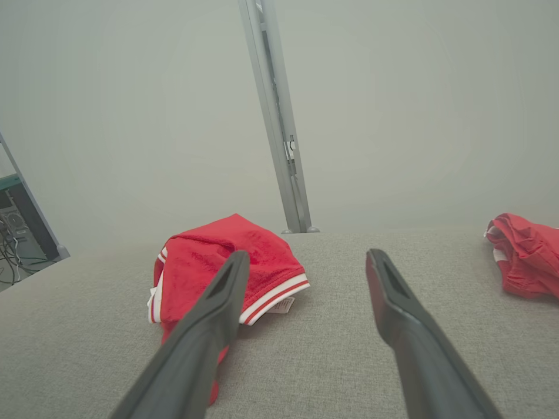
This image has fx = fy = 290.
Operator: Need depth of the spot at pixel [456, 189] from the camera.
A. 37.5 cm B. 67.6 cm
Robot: B
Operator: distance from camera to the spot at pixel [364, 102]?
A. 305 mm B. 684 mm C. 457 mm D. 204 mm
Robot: B
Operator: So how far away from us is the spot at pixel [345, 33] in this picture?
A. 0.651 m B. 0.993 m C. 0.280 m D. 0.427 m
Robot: A
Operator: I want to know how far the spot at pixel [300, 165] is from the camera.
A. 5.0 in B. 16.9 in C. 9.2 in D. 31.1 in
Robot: D
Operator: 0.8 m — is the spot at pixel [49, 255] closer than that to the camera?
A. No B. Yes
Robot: A
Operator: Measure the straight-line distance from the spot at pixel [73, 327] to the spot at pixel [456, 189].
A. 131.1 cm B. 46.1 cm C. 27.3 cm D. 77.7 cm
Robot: D
